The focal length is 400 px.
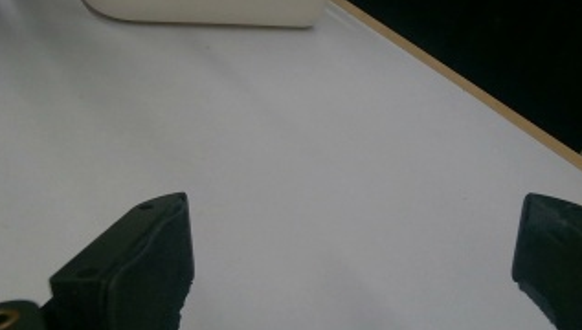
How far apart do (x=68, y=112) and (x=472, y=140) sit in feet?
1.037

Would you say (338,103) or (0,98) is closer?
(0,98)

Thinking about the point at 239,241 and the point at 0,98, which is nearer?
the point at 239,241

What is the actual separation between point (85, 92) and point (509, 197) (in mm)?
307

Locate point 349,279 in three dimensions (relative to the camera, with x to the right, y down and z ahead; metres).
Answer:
(0.030, 0.058, 0.197)

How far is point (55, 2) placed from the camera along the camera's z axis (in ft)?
1.120

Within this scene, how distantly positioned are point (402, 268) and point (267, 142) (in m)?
0.120

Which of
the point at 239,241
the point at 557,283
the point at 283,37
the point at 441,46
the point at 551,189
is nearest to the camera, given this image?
the point at 557,283

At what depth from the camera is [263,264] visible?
19.2 cm

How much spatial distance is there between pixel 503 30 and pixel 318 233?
1500 mm

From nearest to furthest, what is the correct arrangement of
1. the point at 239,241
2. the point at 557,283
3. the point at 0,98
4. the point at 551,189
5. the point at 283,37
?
1. the point at 557,283
2. the point at 239,241
3. the point at 0,98
4. the point at 551,189
5. the point at 283,37

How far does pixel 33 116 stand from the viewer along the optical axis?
0.232 metres

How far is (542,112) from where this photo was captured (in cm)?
146.1

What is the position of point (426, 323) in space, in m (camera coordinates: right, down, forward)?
(0.067, 0.078, 0.187)

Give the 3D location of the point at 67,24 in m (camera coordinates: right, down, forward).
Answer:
(-0.169, -0.106, 0.320)

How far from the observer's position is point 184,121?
26.4 cm

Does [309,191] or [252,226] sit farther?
[309,191]

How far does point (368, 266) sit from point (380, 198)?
60mm

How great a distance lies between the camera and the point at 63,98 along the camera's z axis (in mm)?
251

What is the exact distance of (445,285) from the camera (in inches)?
8.26

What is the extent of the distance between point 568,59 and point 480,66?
0.290 meters

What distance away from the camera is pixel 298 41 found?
1.384 feet

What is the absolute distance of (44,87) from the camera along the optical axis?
255 mm
